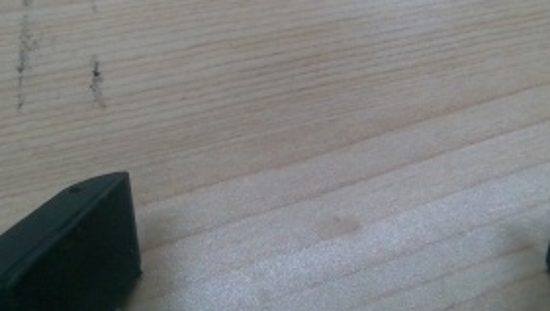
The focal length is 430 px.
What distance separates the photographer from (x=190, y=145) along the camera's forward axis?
115 mm

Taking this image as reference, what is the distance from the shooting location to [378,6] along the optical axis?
0.436 ft

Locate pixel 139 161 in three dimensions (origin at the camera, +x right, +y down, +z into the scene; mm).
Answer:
(-35, 2, 113)

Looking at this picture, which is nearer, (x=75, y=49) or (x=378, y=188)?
(x=378, y=188)

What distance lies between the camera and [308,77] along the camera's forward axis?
122 mm

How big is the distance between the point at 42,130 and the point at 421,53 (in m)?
0.11

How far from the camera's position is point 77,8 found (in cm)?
13.9

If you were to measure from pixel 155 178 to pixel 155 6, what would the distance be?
0.196 feet

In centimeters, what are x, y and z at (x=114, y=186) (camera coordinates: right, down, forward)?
(-2.9, 0.6, 7.9)

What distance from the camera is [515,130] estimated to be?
0.11 meters

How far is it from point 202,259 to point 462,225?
0.06 meters

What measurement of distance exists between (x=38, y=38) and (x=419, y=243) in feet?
0.41

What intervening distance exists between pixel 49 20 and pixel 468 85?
0.423ft

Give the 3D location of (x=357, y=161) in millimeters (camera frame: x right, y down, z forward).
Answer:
(22, 2, 110)

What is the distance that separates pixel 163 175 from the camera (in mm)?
111

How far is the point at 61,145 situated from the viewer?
0.384 ft

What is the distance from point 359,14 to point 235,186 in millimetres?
67

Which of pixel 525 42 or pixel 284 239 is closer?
pixel 284 239

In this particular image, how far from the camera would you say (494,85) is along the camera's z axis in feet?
0.39

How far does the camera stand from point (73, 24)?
0.446 feet

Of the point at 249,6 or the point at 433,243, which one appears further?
the point at 249,6
